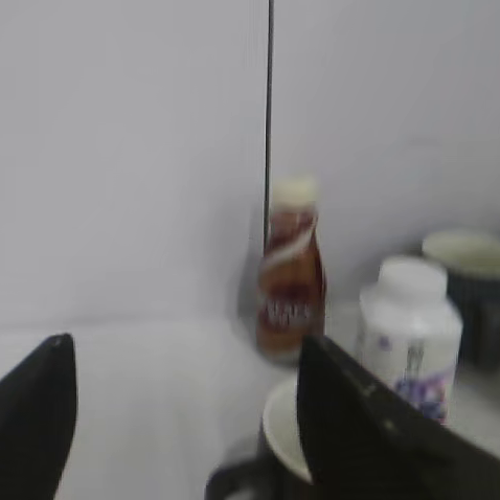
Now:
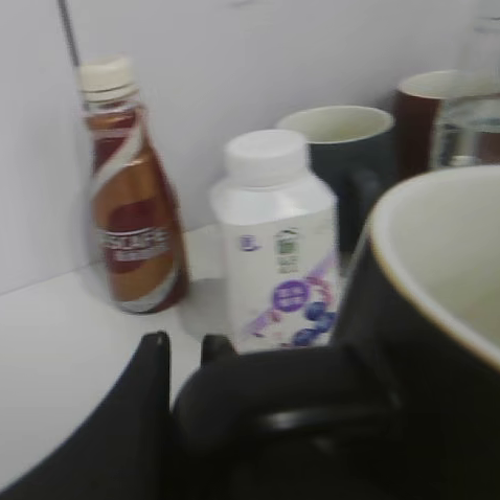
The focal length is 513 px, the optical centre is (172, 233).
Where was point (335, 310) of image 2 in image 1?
[443, 411]
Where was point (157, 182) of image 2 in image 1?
[315, 271]
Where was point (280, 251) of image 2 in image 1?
[408, 355]
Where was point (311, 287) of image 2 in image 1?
[429, 386]
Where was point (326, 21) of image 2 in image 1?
[486, 159]
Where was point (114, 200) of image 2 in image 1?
[279, 278]
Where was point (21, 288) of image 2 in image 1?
[182, 319]
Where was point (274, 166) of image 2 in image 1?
[417, 293]
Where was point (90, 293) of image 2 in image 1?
[236, 338]
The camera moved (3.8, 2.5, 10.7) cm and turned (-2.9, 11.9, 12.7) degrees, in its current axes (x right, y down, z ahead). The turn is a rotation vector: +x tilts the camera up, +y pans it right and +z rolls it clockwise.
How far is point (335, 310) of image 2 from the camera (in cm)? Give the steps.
Same point in image 1: (443, 411)
Lens distortion: small
With the camera's turn undone = (443, 411) rotated by (2.9, -11.9, -12.7) degrees = (342, 322)
Disparity in y = 322 - 310 = 12 px
Pixels from centre = 322 - 233 = 89 px
Depth = (focal length * move down - pixels from centre * move ahead) / disparity = (513 * 2.5 - 89 * 10.7) / 12 = (1282.5 - 952.3) / 12 = 330.2 / 12 = 27.5 cm
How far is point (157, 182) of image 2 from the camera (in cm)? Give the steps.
Same point in image 1: (315, 271)
Lens distortion: small
With the camera's turn undone = (315, 271) rotated by (2.9, -11.9, -12.7) degrees = (207, 225)
Disparity in x = 207 - 157 = 50 px
Pixels from centre = 207 - 172 = 35 px
Depth = (focal length * move right - pixels from centre * move ahead) / disparity = (513 * 3.8 - 35 * 10.7) / 50 = (1949.4 - 374.5) / 50 = 1574.9 / 50 = 31.5 cm
